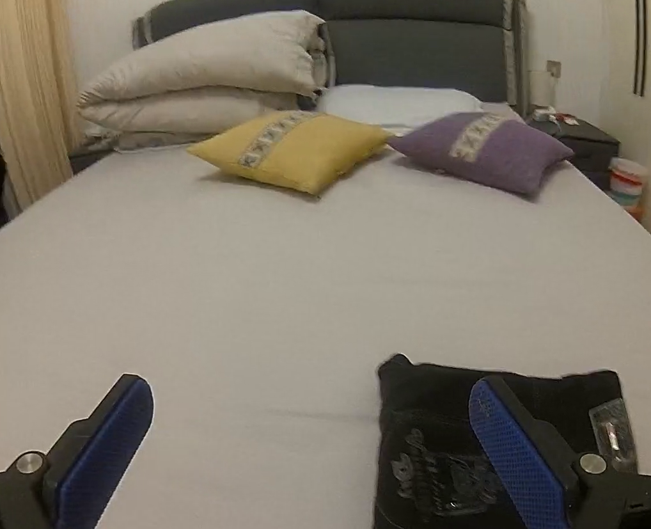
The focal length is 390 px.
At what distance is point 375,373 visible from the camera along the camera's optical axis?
0.497 meters

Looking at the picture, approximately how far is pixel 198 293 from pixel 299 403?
30.6 cm

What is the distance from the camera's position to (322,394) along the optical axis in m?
0.473

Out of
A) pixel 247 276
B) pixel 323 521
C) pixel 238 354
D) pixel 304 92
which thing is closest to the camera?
pixel 323 521

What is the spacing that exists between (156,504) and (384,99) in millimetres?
1749

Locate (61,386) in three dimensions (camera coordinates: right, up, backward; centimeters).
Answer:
(-39.2, -18.1, -48.3)

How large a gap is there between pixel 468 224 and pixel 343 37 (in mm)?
1592

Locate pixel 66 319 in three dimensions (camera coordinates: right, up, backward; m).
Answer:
(-0.476, -0.100, -0.625)

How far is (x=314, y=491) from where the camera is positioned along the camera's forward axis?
360 millimetres

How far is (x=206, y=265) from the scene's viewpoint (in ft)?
2.468

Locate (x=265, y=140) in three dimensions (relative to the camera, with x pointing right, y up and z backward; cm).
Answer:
(-17.3, 35.9, -111.4)

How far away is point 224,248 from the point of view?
0.805m

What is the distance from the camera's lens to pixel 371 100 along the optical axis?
170.5 centimetres

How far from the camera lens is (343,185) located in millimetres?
1050

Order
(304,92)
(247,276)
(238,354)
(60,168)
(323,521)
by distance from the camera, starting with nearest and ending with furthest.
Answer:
(323,521), (238,354), (247,276), (304,92), (60,168)

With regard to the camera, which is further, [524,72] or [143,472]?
[524,72]

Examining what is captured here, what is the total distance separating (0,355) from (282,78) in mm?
1411

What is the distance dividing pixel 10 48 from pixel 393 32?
2.276 metres

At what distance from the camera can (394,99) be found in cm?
169.6

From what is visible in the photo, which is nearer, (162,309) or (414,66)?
(162,309)

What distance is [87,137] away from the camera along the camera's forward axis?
2421 mm

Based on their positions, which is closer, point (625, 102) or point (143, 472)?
point (143, 472)

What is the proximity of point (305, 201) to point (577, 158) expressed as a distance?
1617mm
